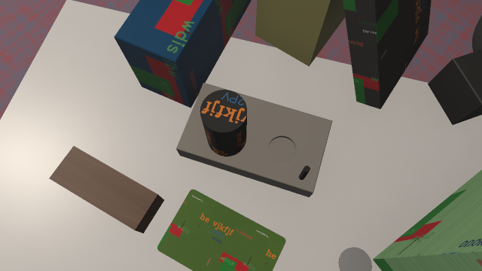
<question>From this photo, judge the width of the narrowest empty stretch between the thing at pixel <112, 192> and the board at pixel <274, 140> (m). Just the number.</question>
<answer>0.038</answer>
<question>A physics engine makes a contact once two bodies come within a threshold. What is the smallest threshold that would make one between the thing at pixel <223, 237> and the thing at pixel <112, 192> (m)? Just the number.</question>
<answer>0.014</answer>
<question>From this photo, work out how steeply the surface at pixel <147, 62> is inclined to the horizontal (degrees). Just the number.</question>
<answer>90</answer>
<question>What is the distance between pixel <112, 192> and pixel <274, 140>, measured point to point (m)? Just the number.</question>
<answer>0.131</answer>
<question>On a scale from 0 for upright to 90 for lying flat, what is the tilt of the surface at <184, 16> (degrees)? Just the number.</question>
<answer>90</answer>
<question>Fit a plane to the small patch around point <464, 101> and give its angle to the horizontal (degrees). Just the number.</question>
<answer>90</answer>
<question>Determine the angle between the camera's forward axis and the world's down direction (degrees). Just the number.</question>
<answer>20</answer>
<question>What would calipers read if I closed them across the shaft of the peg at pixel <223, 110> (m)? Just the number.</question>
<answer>0.031</answer>
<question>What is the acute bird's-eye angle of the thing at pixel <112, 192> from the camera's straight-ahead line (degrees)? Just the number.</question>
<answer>60</answer>
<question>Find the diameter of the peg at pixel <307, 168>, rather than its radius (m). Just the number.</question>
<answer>0.005</answer>
